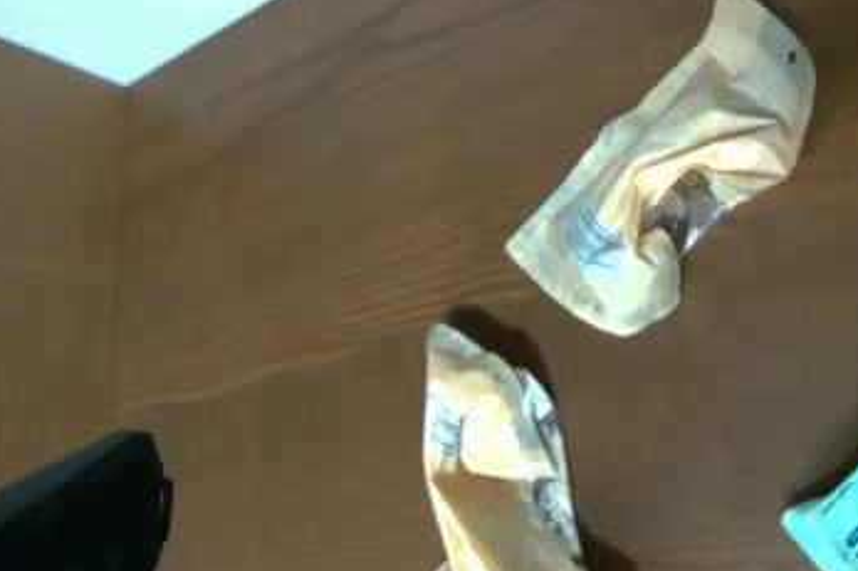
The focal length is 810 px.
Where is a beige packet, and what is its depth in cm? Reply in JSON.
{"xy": [700, 147], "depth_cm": 44.2}
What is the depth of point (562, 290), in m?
0.498
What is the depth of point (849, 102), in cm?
46.0
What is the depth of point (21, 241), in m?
0.709
